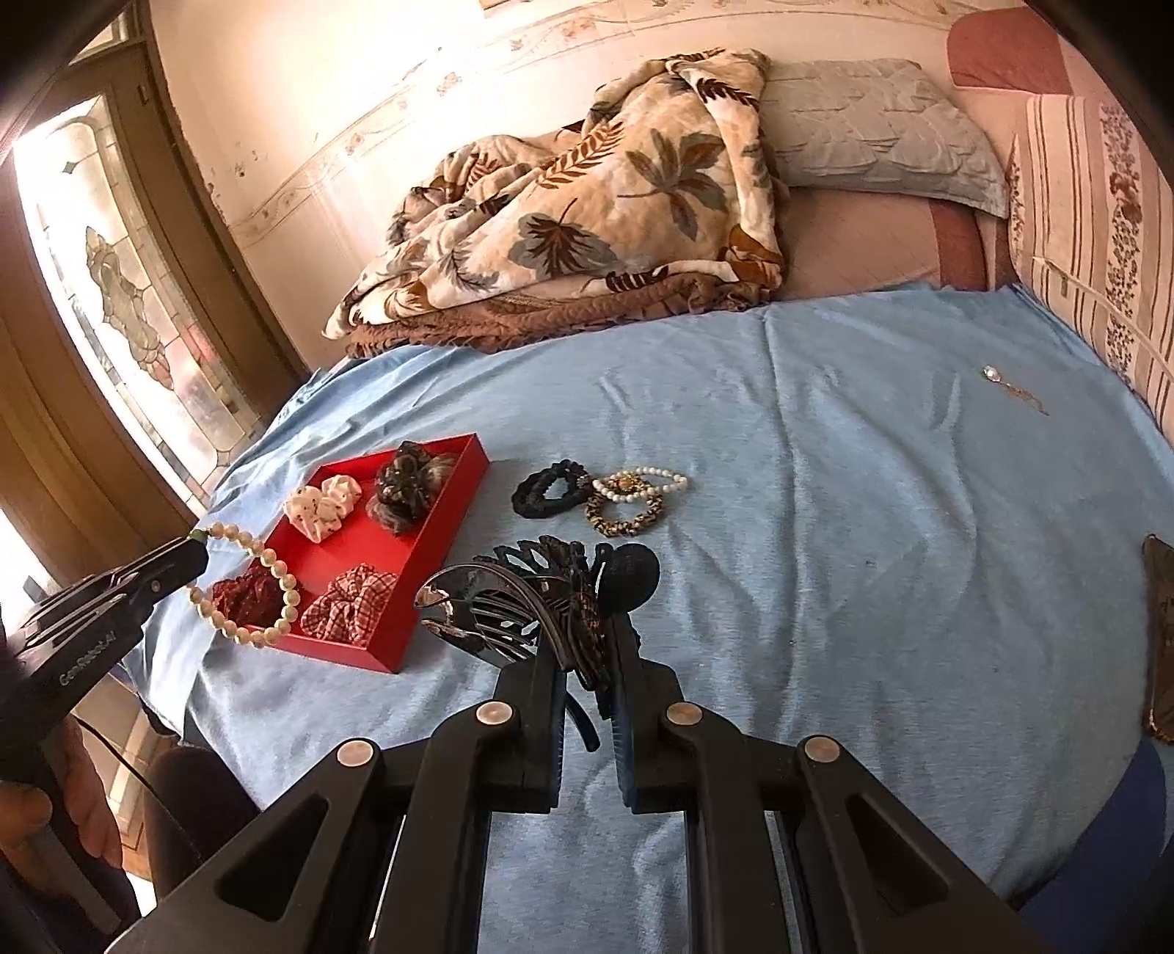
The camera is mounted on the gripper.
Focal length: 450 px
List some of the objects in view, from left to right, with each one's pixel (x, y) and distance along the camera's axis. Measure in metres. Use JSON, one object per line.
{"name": "red tray", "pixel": [414, 557], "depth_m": 0.317}
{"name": "black hair tie", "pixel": [529, 500], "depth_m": 0.363}
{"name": "floral blanket", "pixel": [667, 197], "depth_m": 0.458}

